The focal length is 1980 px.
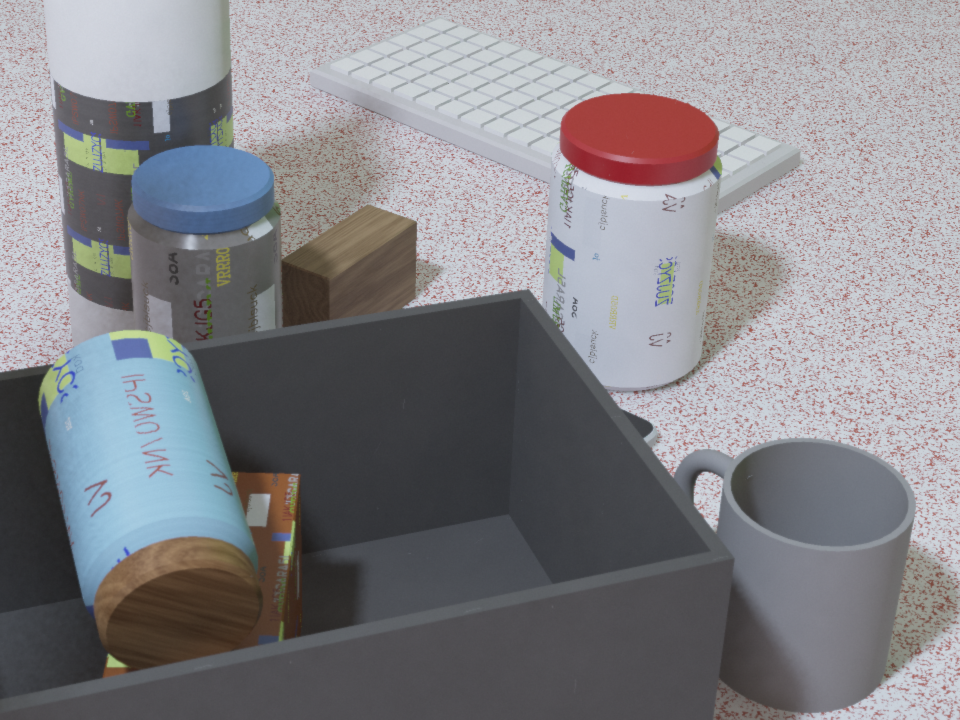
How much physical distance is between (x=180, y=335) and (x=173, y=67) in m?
0.13

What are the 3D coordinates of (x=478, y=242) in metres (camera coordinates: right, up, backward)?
(-0.001, 0.068, -1.150)

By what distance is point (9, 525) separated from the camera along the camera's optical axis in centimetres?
82.8

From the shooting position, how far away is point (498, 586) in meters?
0.88

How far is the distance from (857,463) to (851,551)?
69 millimetres

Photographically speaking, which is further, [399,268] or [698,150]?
[399,268]

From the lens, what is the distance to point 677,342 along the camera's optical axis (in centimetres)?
100.9

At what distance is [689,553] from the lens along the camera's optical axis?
733 millimetres

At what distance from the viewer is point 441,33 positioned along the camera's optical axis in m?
1.37

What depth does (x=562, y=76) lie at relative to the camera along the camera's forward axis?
131.2 centimetres

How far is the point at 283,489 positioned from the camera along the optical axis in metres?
0.80

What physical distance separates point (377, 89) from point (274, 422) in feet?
1.59

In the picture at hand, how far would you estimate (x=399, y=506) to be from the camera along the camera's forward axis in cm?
89.8

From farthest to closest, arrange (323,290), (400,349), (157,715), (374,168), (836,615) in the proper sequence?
(374,168), (323,290), (400,349), (836,615), (157,715)

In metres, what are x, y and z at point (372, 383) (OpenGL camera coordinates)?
(-0.046, -0.010, -0.857)

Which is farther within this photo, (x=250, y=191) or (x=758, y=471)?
(x=250, y=191)

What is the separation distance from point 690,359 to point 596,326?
0.194ft
